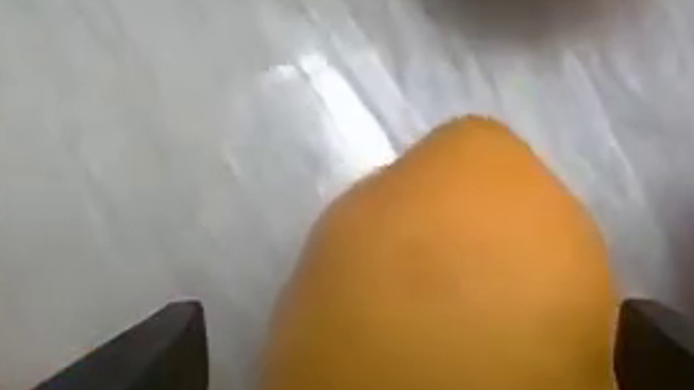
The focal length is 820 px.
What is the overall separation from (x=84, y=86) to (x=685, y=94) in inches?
4.71

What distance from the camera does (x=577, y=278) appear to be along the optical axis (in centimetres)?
10.8

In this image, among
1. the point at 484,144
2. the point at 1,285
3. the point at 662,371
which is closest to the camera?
the point at 662,371

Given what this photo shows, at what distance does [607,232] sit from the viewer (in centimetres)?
16.1

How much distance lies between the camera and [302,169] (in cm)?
15.9

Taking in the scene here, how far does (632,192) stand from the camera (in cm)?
16.2

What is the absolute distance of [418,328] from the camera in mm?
103

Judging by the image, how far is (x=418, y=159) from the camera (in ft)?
0.39

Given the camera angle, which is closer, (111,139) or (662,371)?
(662,371)

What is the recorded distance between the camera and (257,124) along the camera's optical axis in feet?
0.53

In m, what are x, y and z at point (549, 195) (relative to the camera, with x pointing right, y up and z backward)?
(0.028, 0.000, -0.113)

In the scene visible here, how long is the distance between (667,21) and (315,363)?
107 mm

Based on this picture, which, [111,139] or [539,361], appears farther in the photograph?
[111,139]

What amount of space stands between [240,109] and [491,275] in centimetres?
7.4

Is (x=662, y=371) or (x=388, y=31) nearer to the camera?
(x=662, y=371)

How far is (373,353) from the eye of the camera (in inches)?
4.12

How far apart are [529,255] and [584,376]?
0.02 m

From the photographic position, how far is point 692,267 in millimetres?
161

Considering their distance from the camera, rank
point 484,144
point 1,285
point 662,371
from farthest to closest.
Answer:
point 1,285, point 484,144, point 662,371

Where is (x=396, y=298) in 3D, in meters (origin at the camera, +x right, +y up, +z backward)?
(0.006, -0.013, -0.105)

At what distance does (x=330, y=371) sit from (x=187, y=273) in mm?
56

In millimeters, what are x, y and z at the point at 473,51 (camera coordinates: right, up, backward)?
(25, 29, -164)
